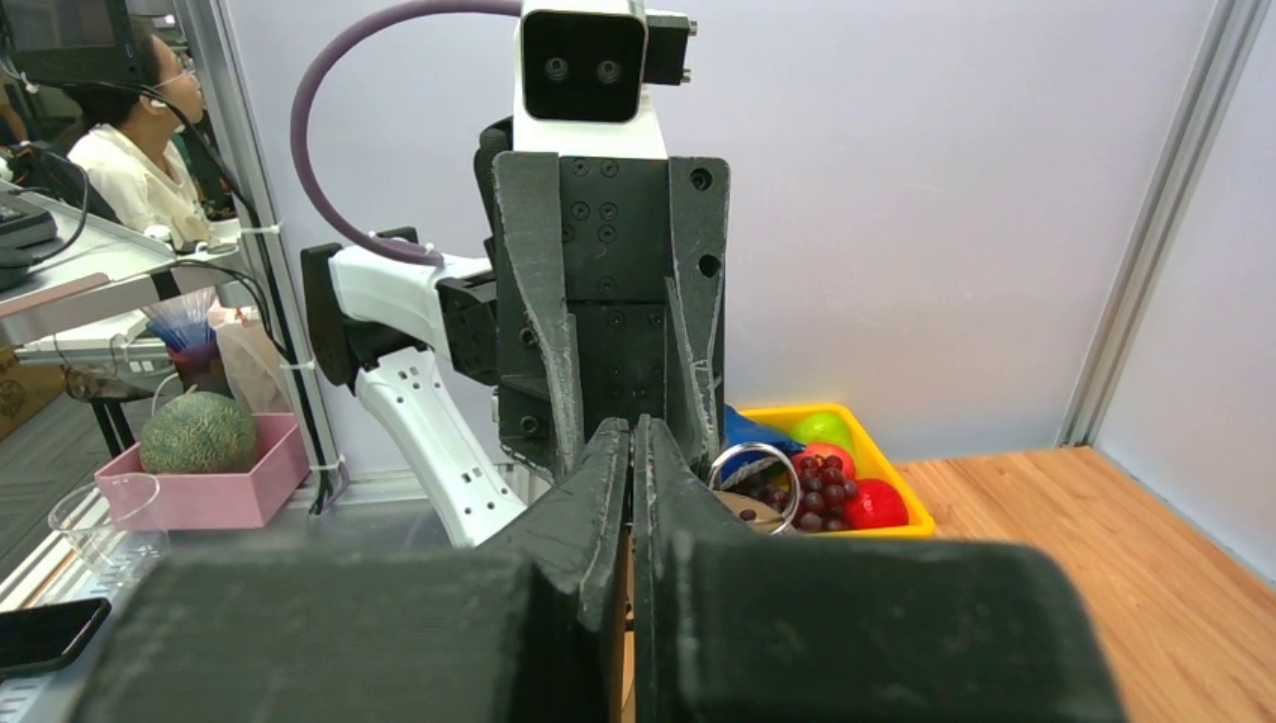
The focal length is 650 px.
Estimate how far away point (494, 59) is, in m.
0.63
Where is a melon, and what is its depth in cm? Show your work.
Location: (200, 430)
Opposite edges: (198, 392), (198, 473)
Apparent span = 473 − 392 = 81 px
Actual span ≈ 9.7 cm
Distance = focal length × actual span ÷ apparent span = 650 × 9.7 ÷ 81 = 77.8 cm
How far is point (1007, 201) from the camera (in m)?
0.76
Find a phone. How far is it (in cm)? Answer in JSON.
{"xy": [45, 633], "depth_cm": 59.8}
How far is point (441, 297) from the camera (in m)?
0.38
